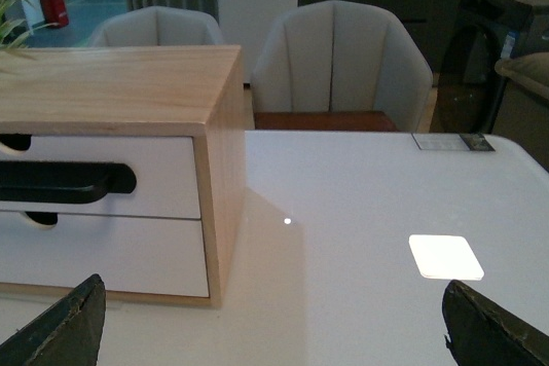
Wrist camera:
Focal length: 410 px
**Question:** What forward advance puts the fingertips level with the drawer @ [140, 254]? No need to be exact.
**Answer:** The drawer @ [140, 254] is 248mm ahead.

**Question:** Report the distance the handle @ [58, 182] lies ahead of the fingertips along the gripper's heading. No need to be exact.
**Answer:** 224mm or so.

**Question:** Which way is the drawer @ [140, 254] from the gripper, left or right?
**Answer:** Left, judging by the image.

**Question:** In the left-right direction, how far is the handle @ [58, 182] from the fingers? No need to be exact.
**Answer:** That's 160mm to the left.

